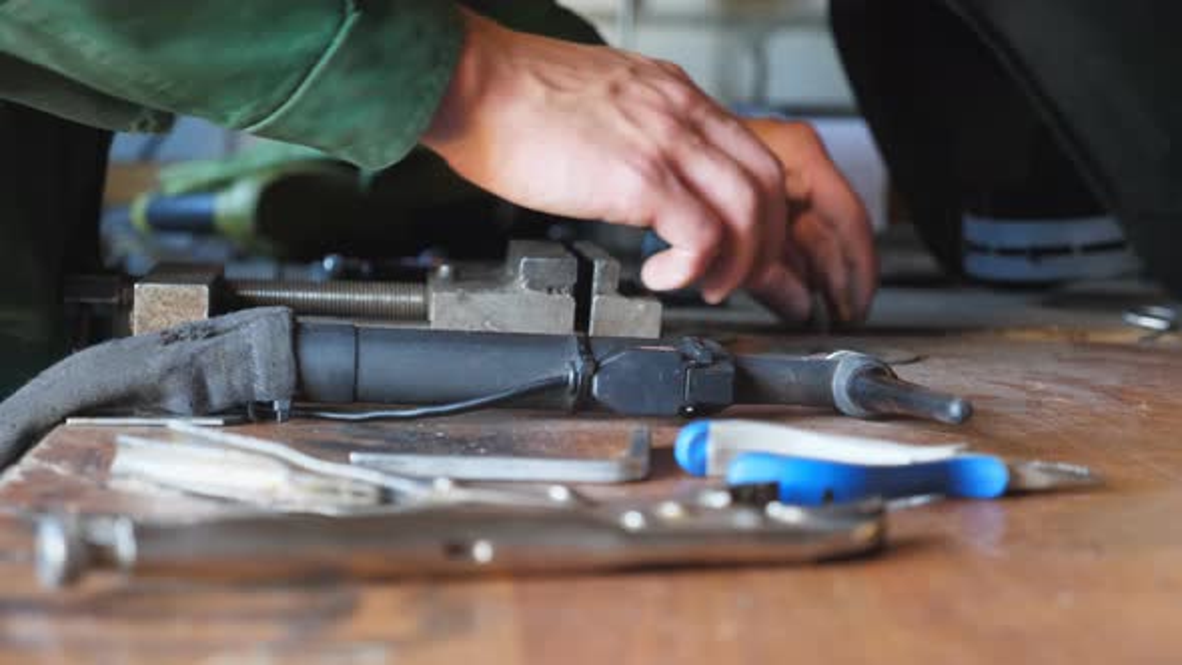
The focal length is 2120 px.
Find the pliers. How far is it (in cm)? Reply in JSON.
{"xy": [860, 465], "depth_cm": 61.6}
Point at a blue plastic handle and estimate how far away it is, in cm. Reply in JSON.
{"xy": [870, 477], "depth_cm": 61.4}
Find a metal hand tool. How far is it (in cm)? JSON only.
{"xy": [457, 541], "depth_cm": 54.3}
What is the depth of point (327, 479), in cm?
60.8
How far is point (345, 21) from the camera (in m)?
0.701
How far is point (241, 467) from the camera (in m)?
0.609
